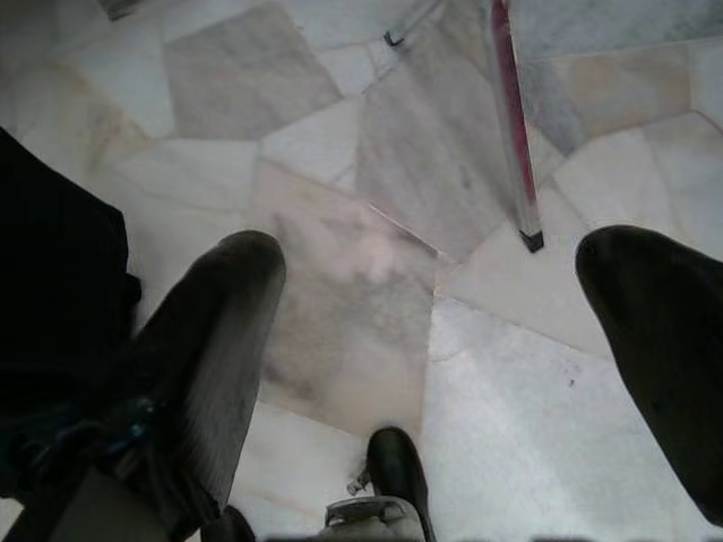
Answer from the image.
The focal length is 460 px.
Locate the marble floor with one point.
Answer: (372, 284)
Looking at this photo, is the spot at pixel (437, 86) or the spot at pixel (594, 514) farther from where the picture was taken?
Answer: the spot at pixel (437, 86)
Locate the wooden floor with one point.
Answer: No wooden floor in view, so I can't say.
